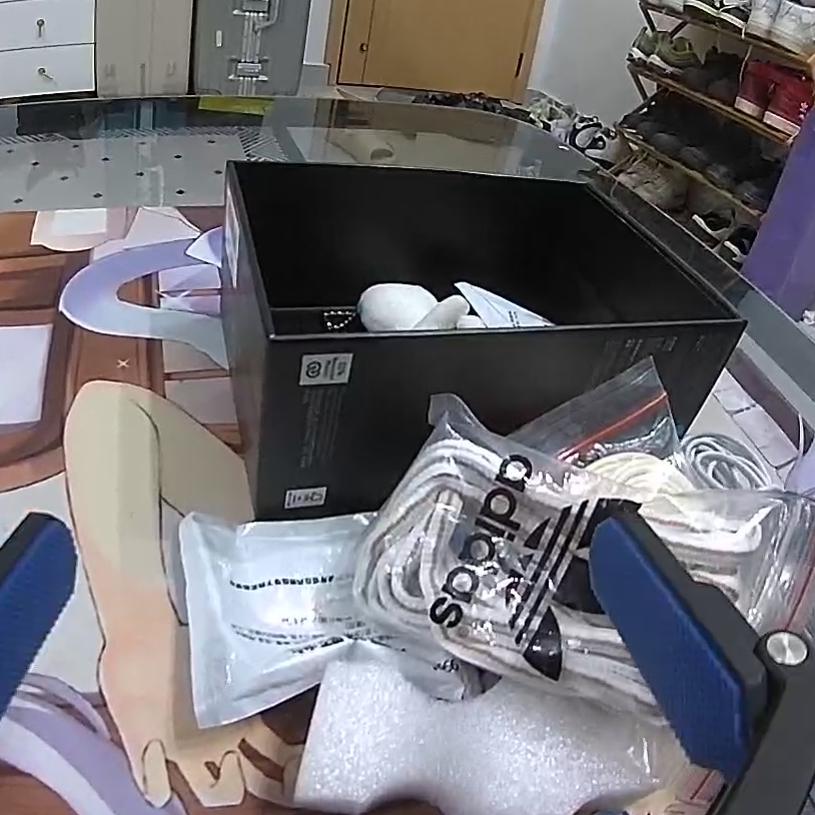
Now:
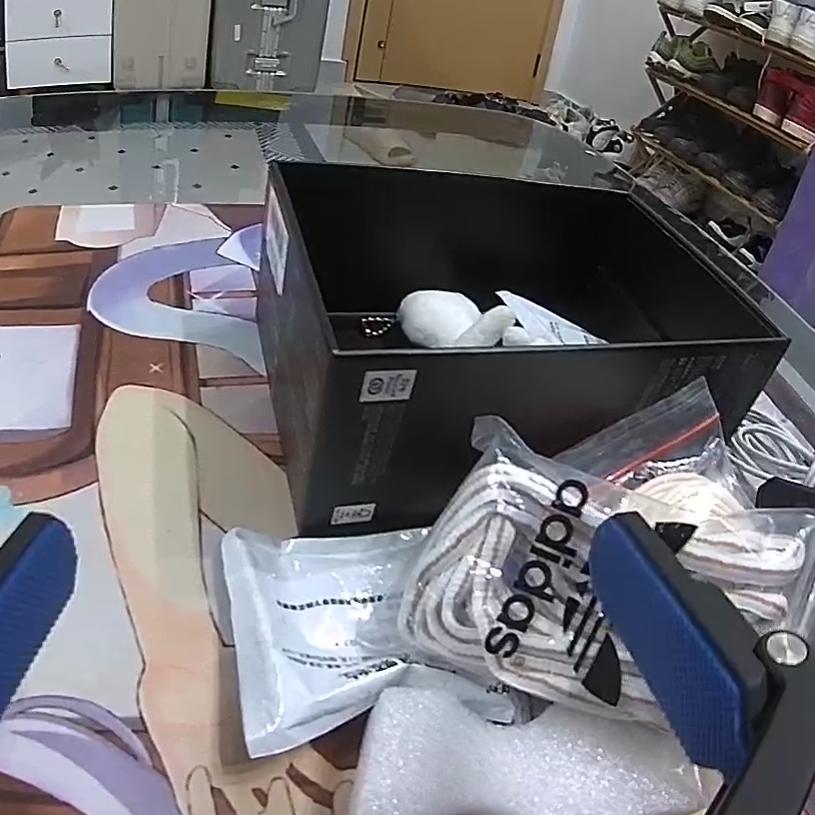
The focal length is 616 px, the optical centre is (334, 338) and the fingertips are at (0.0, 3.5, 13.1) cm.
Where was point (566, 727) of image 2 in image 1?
[511, 703]
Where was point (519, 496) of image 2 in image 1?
[466, 469]
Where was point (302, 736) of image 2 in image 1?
[250, 708]
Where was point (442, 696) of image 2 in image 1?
[386, 671]
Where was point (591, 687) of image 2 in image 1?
[532, 660]
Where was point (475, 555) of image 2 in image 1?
[423, 528]
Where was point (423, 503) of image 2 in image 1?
[376, 484]
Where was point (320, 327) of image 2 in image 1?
[261, 315]
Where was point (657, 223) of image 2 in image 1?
[614, 211]
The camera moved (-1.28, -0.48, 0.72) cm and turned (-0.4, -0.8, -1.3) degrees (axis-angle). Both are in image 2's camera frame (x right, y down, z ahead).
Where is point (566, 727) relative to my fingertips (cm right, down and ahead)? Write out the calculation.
Same point in image 1: (511, 703)
Lens distortion: too large to triangulate
Depth by eye ≈ 11.8 cm
Right of the camera ≈ 5.5 cm
Down from the camera ≈ 9.3 cm
Offset = (right, down, depth) - fingertips = (5.5, 9.3, 11.8) - (0.0, 3.5, 13.1) = (5.5, 5.8, -1.3) cm
Between the fingers? no
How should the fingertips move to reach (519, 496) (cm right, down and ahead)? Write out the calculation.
Same point in image 1: (466, 469)
Lens distortion: too large to triangulate
Depth by eye ≈ 14.1 cm
Right of the camera ≈ 4.5 cm
Down from the camera ≈ 3.8 cm
Offset = (right, down, depth) - fingertips = (4.5, 3.8, 14.1) - (0.0, 3.5, 13.1) = (4.5, 0.3, 1.0) cm
Between the fingers? maybe
